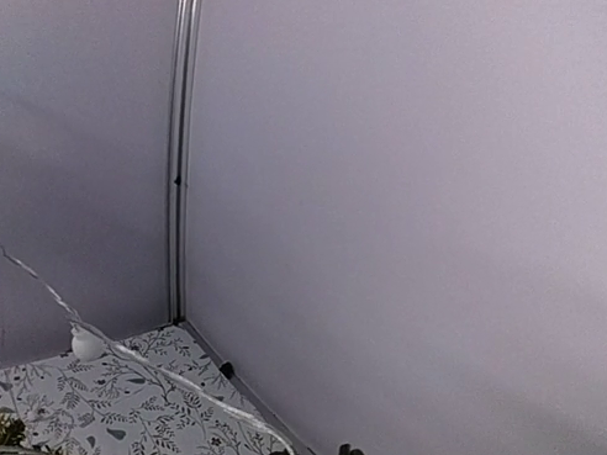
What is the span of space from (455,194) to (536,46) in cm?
13.9

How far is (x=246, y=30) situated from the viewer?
53.7cm

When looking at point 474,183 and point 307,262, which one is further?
point 307,262

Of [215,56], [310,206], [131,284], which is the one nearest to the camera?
[310,206]

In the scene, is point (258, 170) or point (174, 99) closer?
point (258, 170)

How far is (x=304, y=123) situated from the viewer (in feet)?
1.550

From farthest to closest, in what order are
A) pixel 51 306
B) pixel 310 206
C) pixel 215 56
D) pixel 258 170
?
pixel 51 306
pixel 215 56
pixel 258 170
pixel 310 206

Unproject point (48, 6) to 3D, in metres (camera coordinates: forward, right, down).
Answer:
(0.503, -0.387, -0.342)

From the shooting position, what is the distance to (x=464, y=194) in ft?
1.079

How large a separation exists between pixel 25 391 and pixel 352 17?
694 millimetres

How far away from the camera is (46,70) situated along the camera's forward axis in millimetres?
539

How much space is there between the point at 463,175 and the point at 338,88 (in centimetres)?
16.7

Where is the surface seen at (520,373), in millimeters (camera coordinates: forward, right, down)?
(301, 179, 118)

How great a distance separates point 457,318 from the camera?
1.139ft

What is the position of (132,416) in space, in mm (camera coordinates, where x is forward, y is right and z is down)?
(543, -254, 275)

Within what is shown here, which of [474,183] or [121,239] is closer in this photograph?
[474,183]

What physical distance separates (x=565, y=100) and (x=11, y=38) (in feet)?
2.274

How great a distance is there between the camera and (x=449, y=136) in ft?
1.087

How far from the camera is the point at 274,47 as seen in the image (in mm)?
495

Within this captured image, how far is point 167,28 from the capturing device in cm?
64.2

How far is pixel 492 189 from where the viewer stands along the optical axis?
0.308m

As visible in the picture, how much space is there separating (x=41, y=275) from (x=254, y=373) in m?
0.412

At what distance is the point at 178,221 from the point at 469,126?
58.0 centimetres
